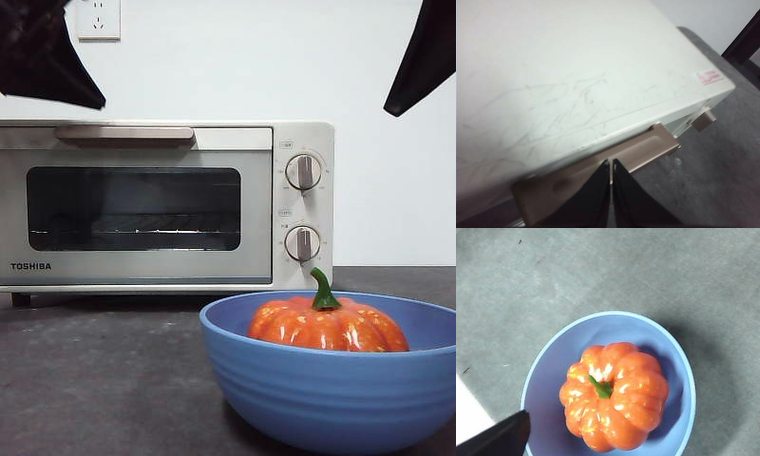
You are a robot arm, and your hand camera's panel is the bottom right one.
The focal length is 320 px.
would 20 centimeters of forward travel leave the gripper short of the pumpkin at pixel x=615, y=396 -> No.
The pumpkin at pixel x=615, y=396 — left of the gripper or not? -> Yes.
